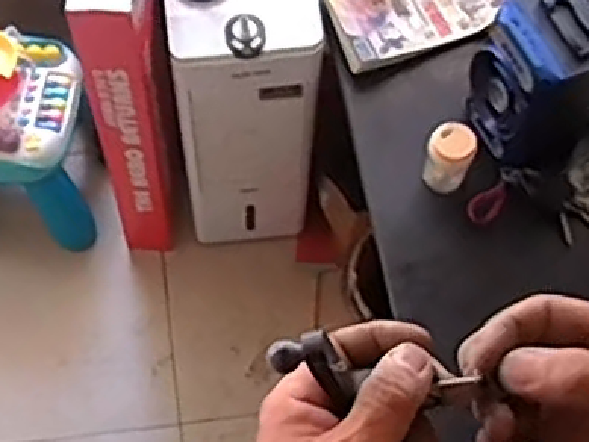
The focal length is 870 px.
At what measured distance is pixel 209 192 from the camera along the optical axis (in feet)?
5.050

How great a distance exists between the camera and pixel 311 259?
1661mm

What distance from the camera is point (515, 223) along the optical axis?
115.7 centimetres

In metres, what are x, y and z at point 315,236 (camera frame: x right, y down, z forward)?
(0.034, 0.035, 1.657)

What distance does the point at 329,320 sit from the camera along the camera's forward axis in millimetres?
1614

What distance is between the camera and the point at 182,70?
49.56 inches

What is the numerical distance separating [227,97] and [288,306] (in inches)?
18.67

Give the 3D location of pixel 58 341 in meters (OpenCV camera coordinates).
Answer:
(-0.447, 0.227, 1.584)

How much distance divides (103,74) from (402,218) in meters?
0.455

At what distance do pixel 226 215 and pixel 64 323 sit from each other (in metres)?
0.368

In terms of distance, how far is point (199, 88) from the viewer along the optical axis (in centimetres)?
128.6

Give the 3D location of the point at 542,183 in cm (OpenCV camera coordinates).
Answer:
(31.4, -4.2, 117.3)

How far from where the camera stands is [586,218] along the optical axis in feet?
3.820

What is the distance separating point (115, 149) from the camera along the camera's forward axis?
4.513 ft

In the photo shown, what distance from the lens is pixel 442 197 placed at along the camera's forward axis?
117.4 centimetres

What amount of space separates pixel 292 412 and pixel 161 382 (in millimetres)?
1143
